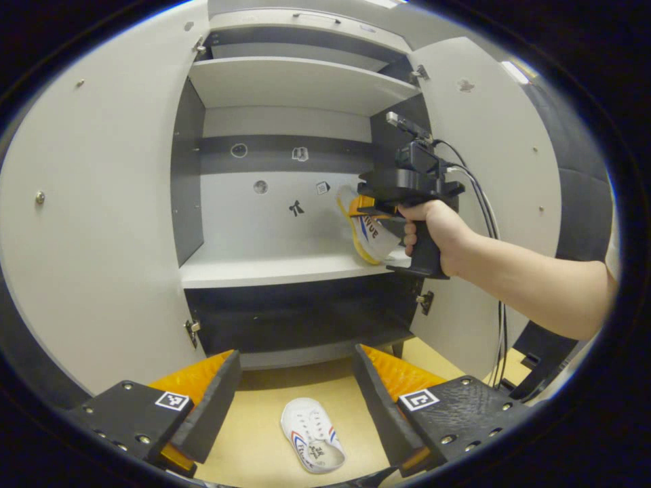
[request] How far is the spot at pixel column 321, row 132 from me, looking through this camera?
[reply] 20.2 in
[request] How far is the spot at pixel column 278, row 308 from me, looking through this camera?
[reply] 20.8 in
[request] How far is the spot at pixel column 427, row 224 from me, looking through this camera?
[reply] 8.9 in
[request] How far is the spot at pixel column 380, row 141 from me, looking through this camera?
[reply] 20.8 in
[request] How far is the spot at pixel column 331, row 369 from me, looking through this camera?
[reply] 17.1 in
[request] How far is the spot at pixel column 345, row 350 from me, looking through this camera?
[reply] 14.9 in
